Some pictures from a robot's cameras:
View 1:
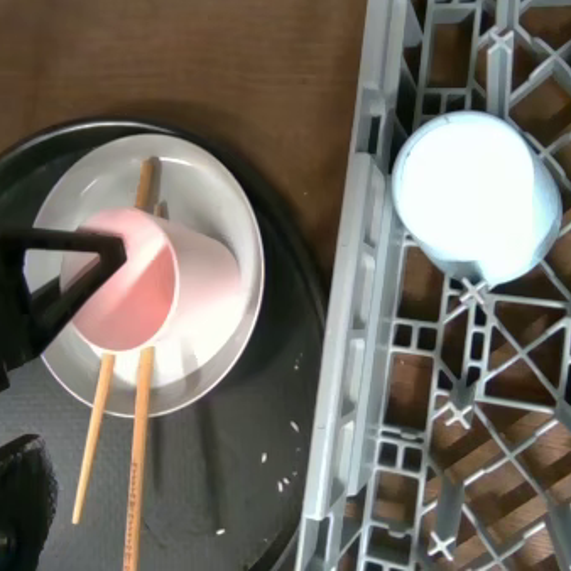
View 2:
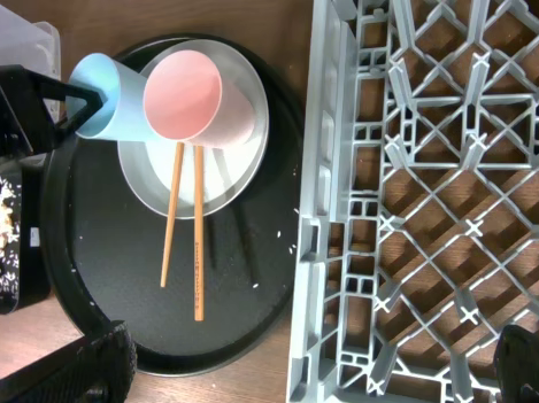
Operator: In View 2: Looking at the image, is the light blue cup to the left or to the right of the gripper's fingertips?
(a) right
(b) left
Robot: b
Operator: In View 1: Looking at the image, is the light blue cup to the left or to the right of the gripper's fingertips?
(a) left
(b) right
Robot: b
